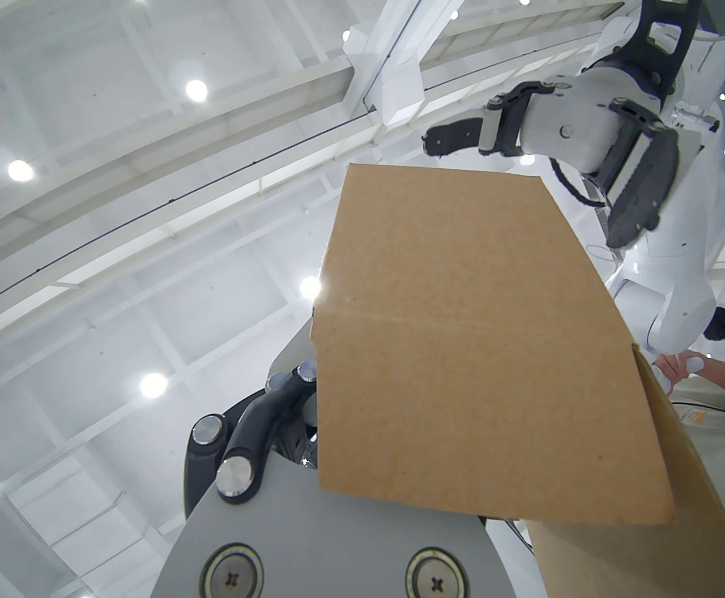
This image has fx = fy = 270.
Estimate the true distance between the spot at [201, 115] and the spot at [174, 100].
59 cm
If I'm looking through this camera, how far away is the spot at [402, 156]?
395 cm
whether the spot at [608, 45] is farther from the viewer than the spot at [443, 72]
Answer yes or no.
no
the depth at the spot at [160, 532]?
326 cm
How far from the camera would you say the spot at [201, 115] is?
279 cm
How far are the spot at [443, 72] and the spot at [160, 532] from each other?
735 cm
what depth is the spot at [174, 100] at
299 cm
